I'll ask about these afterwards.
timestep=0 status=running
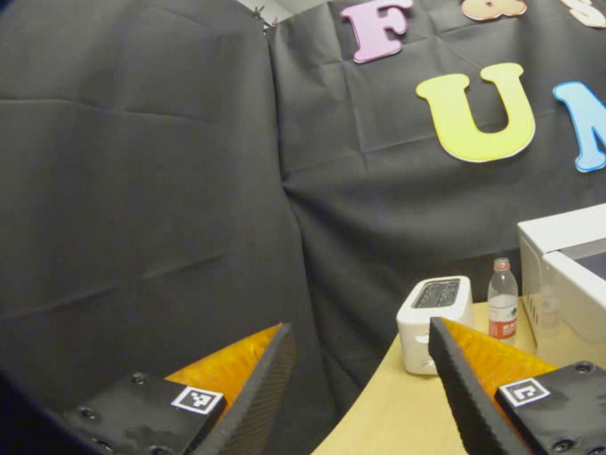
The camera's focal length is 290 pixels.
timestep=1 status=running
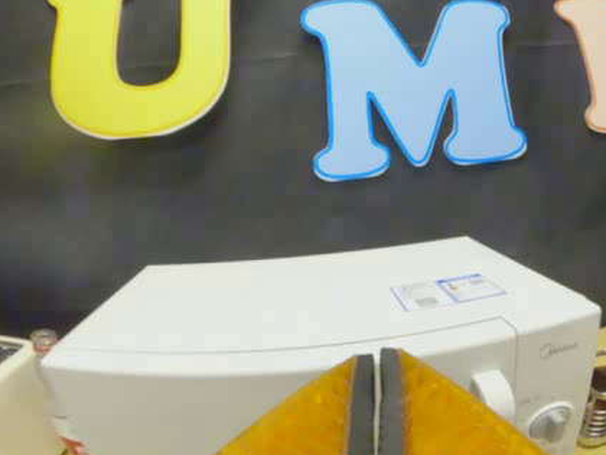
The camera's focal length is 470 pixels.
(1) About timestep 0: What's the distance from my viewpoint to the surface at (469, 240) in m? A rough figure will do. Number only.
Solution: 0.69
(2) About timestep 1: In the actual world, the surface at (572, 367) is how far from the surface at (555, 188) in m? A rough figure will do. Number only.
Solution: 0.49
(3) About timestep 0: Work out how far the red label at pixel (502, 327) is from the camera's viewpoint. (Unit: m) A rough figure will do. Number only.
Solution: 0.46
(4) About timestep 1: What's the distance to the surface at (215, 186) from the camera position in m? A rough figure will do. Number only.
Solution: 0.67
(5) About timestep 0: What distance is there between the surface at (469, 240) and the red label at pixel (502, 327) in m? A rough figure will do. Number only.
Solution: 0.31
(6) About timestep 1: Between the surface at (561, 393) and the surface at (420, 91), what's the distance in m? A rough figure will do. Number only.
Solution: 0.54
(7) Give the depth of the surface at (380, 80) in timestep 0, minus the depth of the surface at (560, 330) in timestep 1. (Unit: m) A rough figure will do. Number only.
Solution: 0.49
